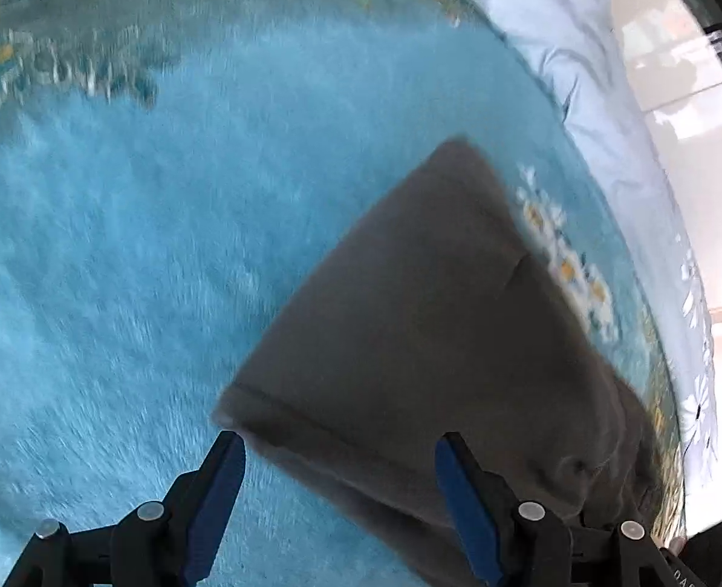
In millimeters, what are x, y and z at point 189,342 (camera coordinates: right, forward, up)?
(-71, 142, -19)

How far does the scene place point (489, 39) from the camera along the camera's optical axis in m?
0.419

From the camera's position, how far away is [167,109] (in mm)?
166

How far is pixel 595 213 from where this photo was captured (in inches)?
17.15

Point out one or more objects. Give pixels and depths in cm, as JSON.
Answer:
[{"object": "blue blanket", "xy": [97, 289], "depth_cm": 12.8}]

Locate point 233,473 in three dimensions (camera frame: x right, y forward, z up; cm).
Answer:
(-3.7, 9.6, -5.2)

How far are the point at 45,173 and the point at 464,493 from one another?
215 mm

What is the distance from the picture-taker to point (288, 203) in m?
0.187

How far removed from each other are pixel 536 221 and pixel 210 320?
306 millimetres

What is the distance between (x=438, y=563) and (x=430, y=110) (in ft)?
1.058

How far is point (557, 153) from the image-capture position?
0.414m

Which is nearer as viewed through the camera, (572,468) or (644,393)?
(572,468)

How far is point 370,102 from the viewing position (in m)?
0.245

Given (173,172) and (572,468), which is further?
(572,468)

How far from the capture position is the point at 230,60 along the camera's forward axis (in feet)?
0.641

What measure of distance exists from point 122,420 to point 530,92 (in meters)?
0.562

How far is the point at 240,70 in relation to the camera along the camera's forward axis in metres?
0.197

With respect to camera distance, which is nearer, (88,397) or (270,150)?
(88,397)
